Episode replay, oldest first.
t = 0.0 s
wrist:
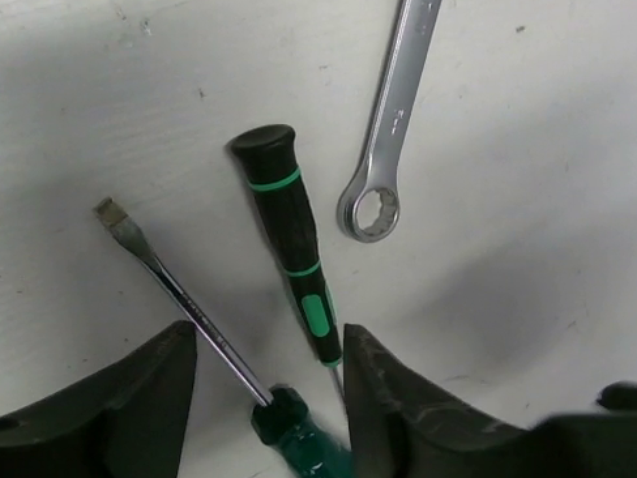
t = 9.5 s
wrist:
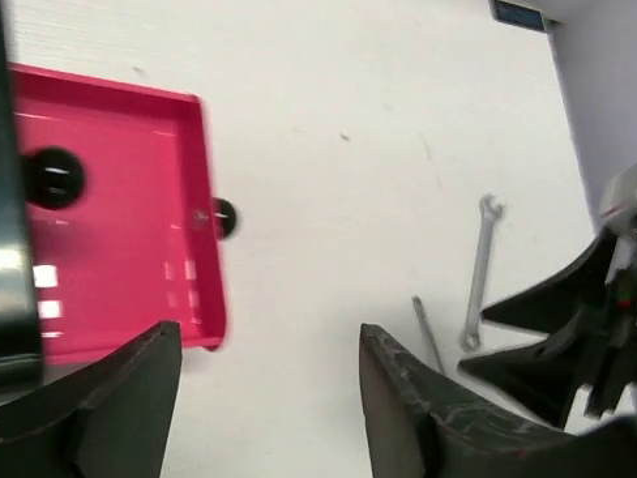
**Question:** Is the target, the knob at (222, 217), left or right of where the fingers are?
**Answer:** left

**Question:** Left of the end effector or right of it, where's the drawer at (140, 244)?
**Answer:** left

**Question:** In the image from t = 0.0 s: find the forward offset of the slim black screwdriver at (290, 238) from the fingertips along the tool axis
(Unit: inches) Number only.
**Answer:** 1.3

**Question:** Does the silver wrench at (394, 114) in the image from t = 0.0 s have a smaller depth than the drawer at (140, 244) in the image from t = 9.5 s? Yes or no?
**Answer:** yes

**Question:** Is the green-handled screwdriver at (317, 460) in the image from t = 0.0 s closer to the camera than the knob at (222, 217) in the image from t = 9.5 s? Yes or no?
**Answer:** yes

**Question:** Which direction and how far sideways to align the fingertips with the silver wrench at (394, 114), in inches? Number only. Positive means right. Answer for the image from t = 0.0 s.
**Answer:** +1.7

